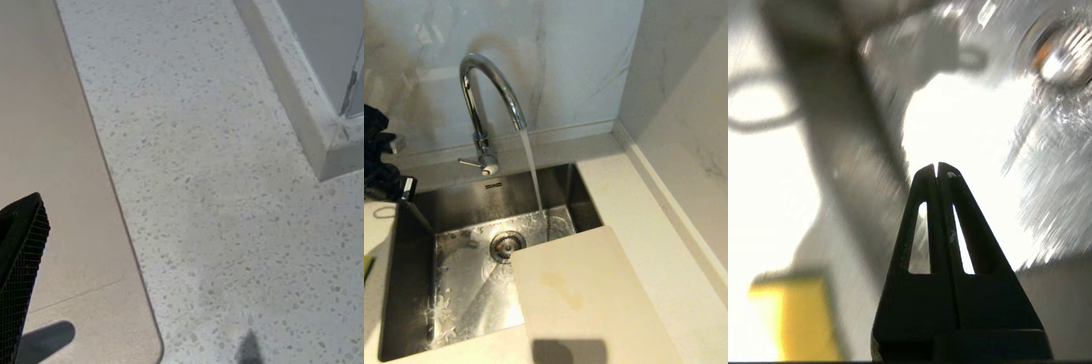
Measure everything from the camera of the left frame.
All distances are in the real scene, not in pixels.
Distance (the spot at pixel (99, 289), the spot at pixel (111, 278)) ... 1 centimeter
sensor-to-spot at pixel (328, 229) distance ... 34 centimeters
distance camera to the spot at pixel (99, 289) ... 33 centimeters
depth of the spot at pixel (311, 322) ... 31 centimeters
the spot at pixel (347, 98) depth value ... 32 centimeters
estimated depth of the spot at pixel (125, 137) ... 39 centimeters
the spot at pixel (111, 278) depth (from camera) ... 33 centimeters
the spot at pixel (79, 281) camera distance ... 33 centimeters
